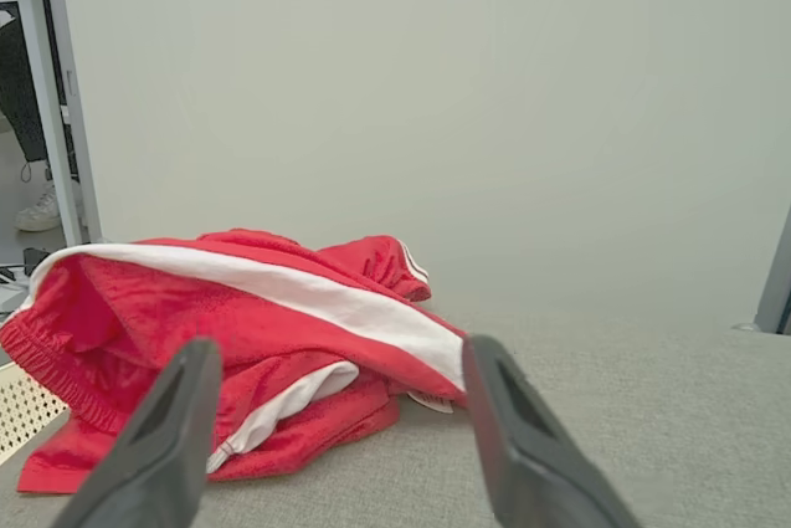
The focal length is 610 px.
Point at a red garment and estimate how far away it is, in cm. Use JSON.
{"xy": [313, 323], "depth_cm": 31.2}
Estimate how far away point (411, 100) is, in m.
0.78
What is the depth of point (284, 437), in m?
0.30
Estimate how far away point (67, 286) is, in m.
0.30
